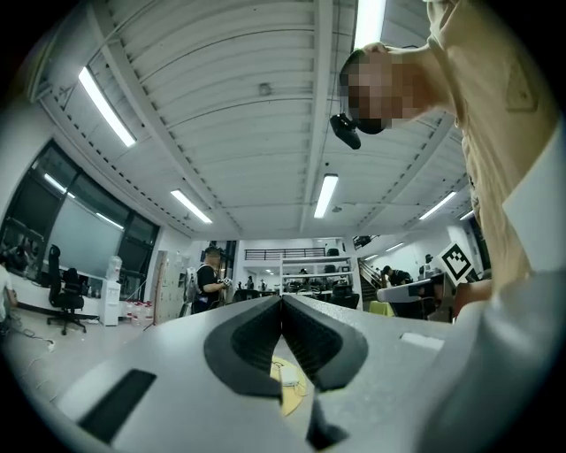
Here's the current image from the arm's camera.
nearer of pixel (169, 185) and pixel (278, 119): Pixel (278, 119).
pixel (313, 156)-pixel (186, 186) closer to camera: Pixel (313, 156).
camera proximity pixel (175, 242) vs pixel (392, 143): Pixel (392, 143).
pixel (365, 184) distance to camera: 2.4 m.
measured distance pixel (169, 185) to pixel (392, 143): 4.2 m.
